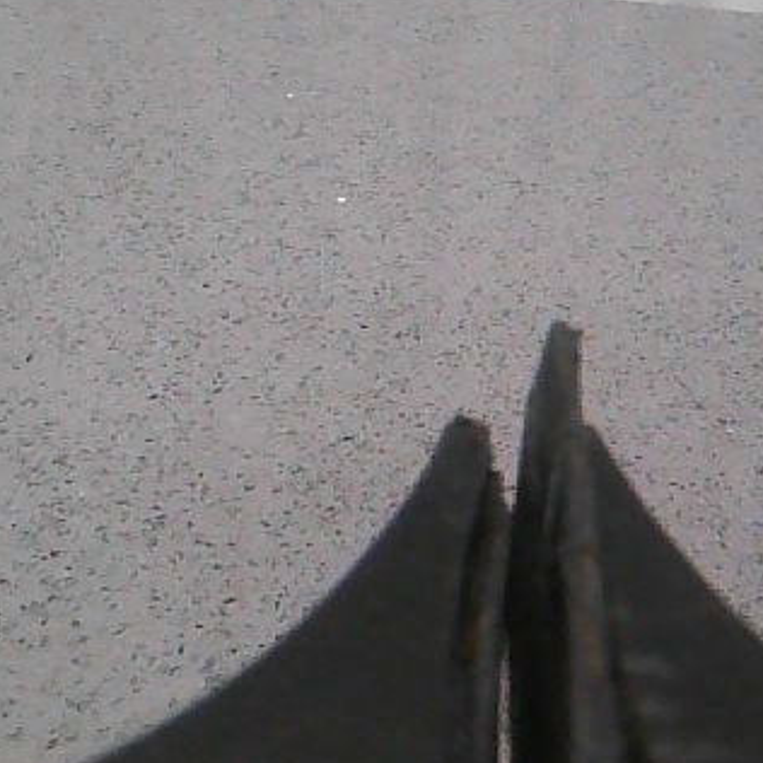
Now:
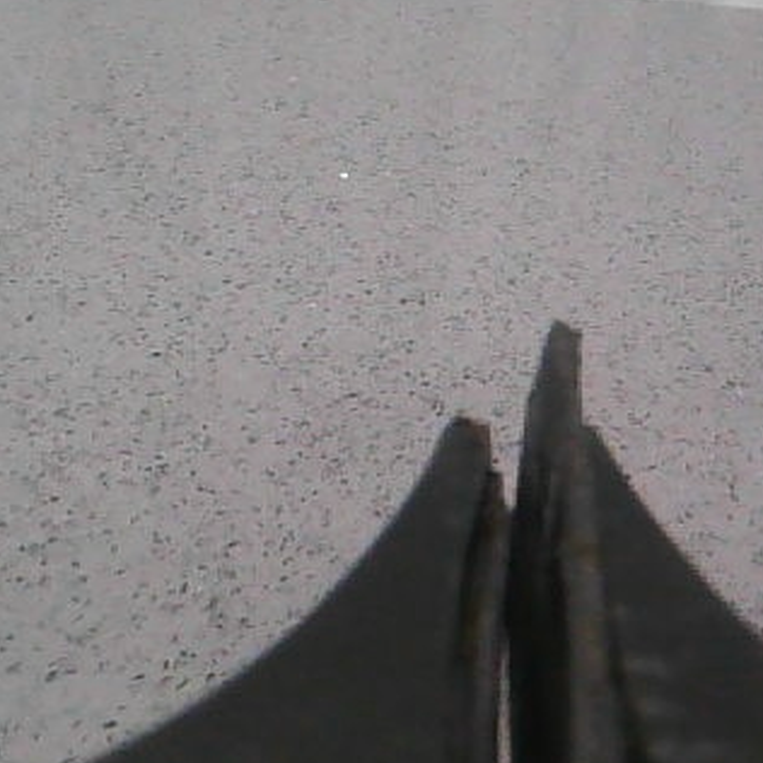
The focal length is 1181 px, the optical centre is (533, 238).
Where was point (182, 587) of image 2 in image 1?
[179, 647]
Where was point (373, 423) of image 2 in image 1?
[367, 468]
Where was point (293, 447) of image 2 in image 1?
[289, 496]
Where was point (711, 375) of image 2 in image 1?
[702, 413]
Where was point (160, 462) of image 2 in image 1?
[158, 513]
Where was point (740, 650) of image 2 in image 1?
on the gripper
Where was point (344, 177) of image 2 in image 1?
[340, 201]
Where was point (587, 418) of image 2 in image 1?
hidden
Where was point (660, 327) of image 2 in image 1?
[652, 361]
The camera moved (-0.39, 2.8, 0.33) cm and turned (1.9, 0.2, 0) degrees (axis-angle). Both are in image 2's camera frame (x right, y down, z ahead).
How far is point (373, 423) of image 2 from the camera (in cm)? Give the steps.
In image 1: (367, 468)
Lens distortion: small
With the camera's turn undone = (367, 468) rotated by (-1.9, -0.2, 0) degrees = (362, 509)
Parallax in y = 509 − 423 = 86 px
Pixels from centre = 509 − 238 = 271 px
Depth = (focal length × move down − pixels from centre × move ahead) / parallax = (1181 × 2.8 − 271 × 0.33) / 86 = (3306.8 − 89.43) / 86 = 3217.37 / 86 = 37.4 cm
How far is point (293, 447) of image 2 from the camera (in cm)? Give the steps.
In image 1: (289, 496)
Lens distortion: small
With the camera's turn undone = (289, 496) rotated by (-1.9, -0.2, 0) degrees = (283, 538)
Parallax in y = 538 − 447 = 91 px
Pixels from centre = 538 − 238 = 300 px
Depth = (focal length × move down − pixels from centre × move ahead) / parallax = (1181 × 2.8 − 300 × 0.33) / 91 = (3306.8 − 99) / 91 = 3207.8 / 91 = 35.3 cm
